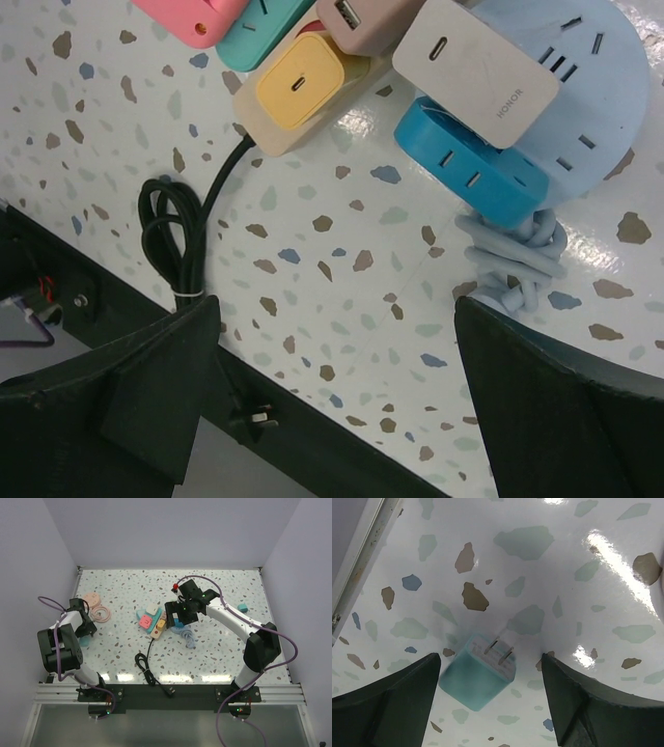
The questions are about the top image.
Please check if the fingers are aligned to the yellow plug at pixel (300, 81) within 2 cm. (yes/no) No.
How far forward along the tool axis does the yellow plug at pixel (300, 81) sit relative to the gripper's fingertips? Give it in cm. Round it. 9
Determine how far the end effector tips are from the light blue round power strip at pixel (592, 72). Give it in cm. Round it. 15
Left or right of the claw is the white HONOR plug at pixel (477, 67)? right
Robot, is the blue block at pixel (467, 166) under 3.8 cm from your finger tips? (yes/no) No.
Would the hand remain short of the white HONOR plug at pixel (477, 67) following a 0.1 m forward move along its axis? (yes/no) No.
